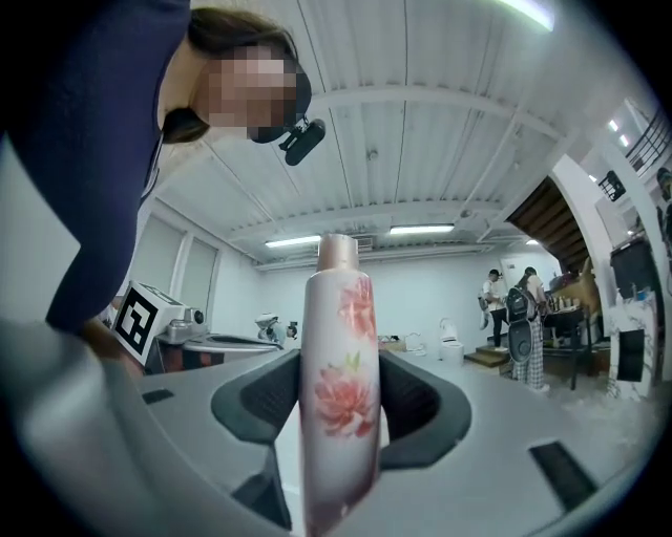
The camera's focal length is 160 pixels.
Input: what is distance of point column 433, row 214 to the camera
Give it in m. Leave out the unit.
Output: 2.72
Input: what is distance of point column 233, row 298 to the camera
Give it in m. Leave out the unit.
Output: 3.37
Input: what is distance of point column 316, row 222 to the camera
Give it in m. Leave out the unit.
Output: 2.71
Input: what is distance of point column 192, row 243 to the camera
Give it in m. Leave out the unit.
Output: 2.54
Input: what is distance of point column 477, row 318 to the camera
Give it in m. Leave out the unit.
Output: 3.08
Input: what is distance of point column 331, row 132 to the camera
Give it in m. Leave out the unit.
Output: 1.41
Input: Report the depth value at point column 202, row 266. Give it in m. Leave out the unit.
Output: 2.74
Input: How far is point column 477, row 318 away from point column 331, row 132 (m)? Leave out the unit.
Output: 4.68
